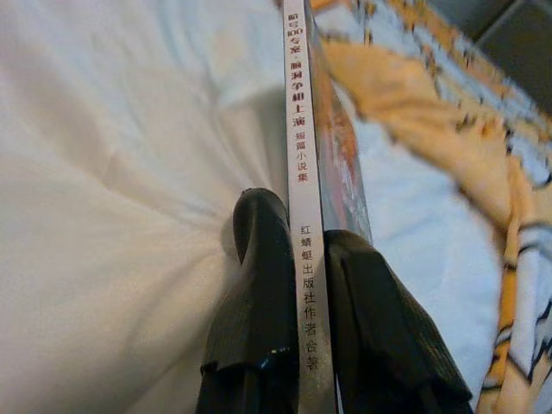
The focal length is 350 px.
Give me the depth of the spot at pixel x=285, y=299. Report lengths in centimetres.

The spot at pixel x=285, y=299 sits about 6.4cm away.

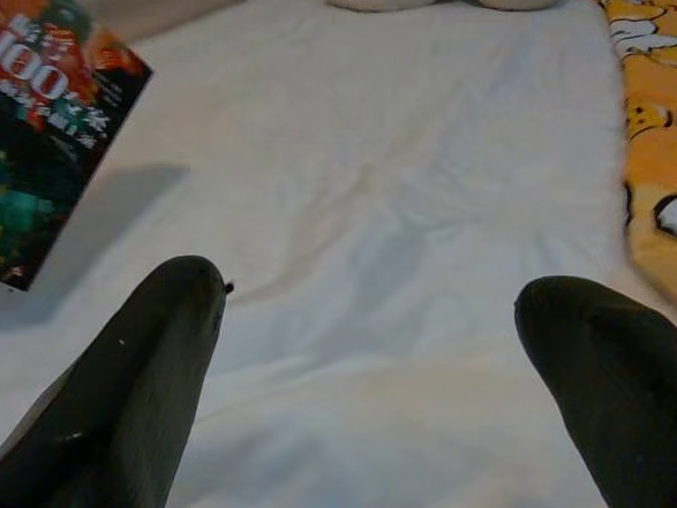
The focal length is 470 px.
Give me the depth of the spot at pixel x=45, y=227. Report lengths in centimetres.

The spot at pixel x=45, y=227 sits about 31.7cm away.

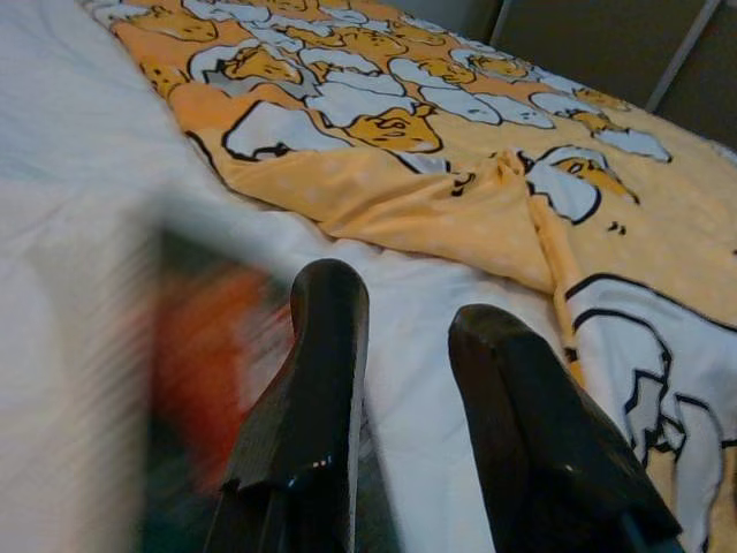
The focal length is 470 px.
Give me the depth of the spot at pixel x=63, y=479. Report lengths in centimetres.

The spot at pixel x=63, y=479 sits about 18.9cm away.

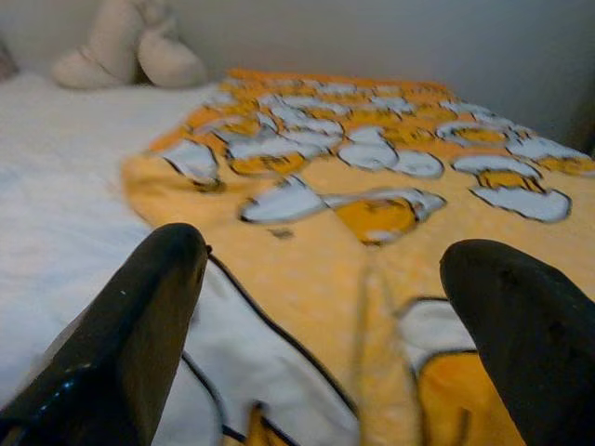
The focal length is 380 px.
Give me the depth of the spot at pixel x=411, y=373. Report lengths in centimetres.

The spot at pixel x=411, y=373 sits about 30.1cm away.

